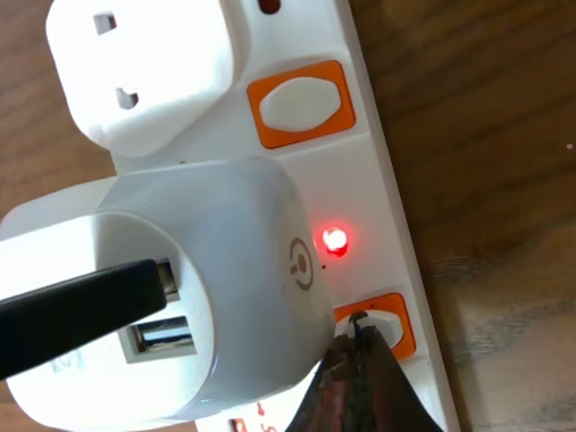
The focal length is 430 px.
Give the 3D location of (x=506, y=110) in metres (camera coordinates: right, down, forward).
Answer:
(0.054, -0.026, 0.101)

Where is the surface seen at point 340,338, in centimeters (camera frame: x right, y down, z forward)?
(1.1, 2.5, 8.8)

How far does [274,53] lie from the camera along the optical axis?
9.7 cm

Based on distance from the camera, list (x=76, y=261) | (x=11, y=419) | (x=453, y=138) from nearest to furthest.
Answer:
(x=76, y=261) < (x=453, y=138) < (x=11, y=419)

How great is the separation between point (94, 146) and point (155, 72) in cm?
6.0

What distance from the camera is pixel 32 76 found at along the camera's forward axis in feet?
0.519

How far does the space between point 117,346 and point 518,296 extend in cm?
9.4

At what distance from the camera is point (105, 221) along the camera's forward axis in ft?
0.257

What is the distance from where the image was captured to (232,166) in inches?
3.14

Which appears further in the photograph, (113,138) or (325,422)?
(113,138)

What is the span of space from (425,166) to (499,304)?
4.2 cm

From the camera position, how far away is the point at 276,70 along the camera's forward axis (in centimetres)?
9.7

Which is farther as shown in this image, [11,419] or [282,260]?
[11,419]

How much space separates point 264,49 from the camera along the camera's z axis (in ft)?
0.317

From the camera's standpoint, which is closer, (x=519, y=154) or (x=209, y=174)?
(x=209, y=174)

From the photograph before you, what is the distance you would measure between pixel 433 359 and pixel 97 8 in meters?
0.119

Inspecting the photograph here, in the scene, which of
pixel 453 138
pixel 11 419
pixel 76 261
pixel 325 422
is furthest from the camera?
pixel 11 419

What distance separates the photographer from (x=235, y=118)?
0.331 ft

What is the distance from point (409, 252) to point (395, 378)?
1.65 inches

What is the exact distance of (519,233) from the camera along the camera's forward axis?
0.341 ft

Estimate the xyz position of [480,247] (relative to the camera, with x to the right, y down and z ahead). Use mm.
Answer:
(51, 8, 108)

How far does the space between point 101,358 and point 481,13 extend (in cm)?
11.2

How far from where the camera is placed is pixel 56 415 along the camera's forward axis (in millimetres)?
91
